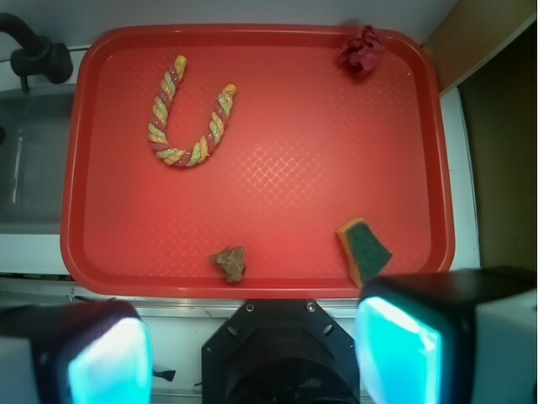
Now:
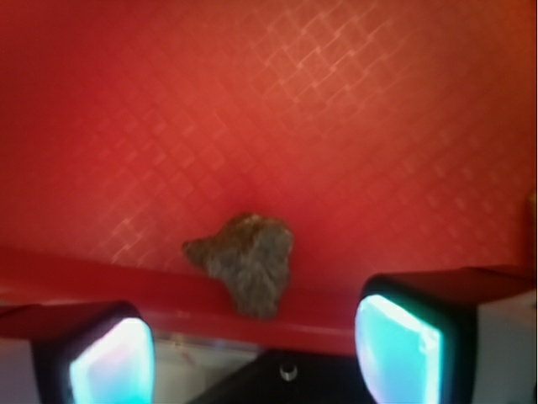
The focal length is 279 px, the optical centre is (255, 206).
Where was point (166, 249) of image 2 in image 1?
[197, 267]
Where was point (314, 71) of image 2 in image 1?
[247, 198]
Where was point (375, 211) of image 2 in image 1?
[275, 243]
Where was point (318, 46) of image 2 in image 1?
[247, 190]
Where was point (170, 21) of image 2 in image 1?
[198, 185]
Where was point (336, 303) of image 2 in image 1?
[267, 280]
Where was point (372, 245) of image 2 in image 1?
[277, 256]
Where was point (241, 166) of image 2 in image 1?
[225, 231]
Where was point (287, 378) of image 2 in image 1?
[249, 311]
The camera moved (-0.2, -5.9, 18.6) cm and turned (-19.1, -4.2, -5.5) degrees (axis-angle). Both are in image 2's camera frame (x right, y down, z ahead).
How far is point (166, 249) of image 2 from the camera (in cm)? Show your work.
In image 1: (197, 267)
Lens distortion: small
With the camera's turn undone = (197, 267) rotated by (19.1, 4.2, 5.5) degrees = (218, 168)
Shift in y = 168 − 249 = -81 px
Pixels from centre = 168 − 206 = -38 px
Depth = (focal length × move down − pixels from centre × move ahead) / shift = (279 × (-5.9) − (-38) × 18.6) / (-81) = (-1646.1 − (-706.8)) / (-81) = -939.3 / (-81) = 11.6 cm
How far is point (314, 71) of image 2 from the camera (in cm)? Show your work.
In image 1: (247, 198)
Lens distortion: small
With the camera's turn undone = (247, 198) rotated by (19.1, 4.2, 5.5) degrees = (273, 101)
Shift in x = 273 − 314 = -41 px
Pixels from centre = 273 − 255 = 18 px
Depth = (focal length × move right − pixels from centre × move ahead) / shift = (279 × (-0.2) − 18 × 18.6) / (-41) = (-55.8 − 334.8) / (-41) = -390.6 / (-41) = 9.5 cm
